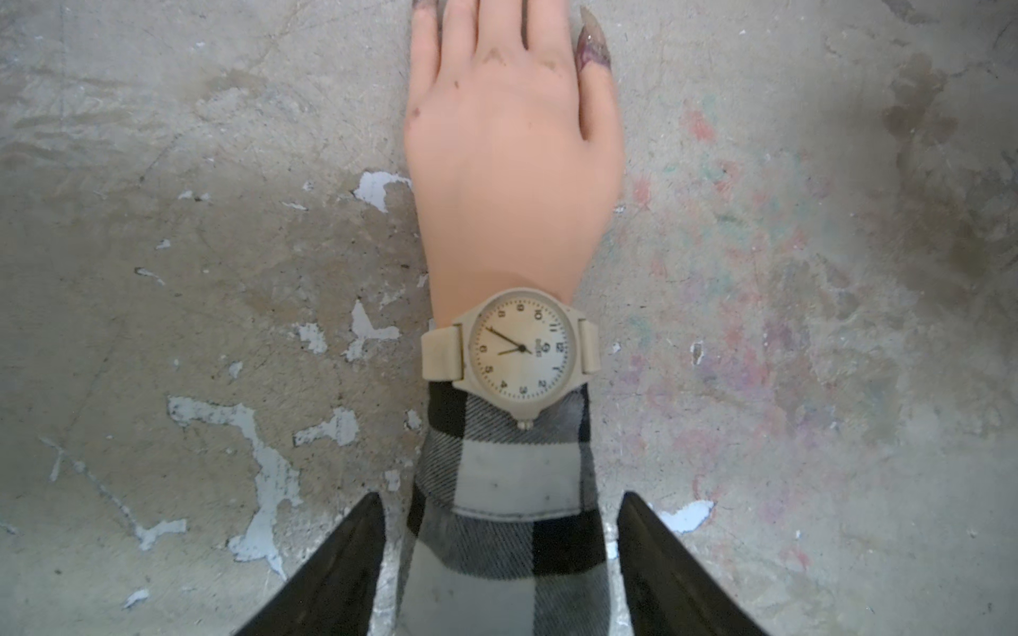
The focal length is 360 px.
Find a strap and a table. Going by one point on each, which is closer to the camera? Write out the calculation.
Strap: at (441, 351), depth ~ 10.3 cm
Table: at (165, 275), depth ~ 13.8 cm
Compare the depths: 10.3 < 13.8
Answer: strap
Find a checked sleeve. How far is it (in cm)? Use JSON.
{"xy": [495, 583], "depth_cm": 9.0}
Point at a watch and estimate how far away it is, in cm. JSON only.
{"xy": [520, 349], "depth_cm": 9.9}
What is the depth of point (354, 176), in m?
0.153
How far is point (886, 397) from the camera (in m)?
0.172
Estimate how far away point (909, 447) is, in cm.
17.0
